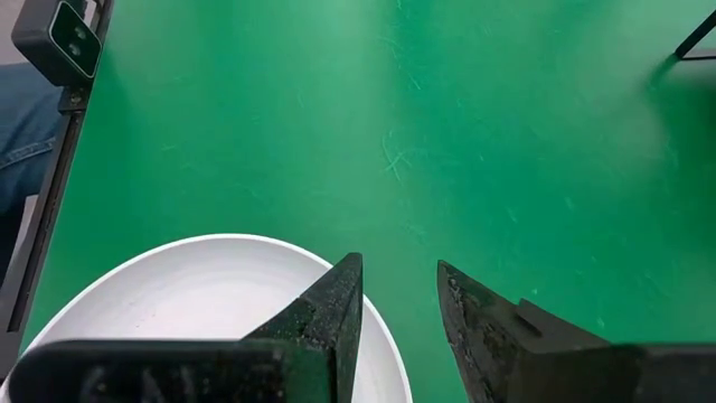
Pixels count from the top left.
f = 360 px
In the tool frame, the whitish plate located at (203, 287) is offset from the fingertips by 10.4 cm to the left, 6.8 cm down and 8.9 cm forward.
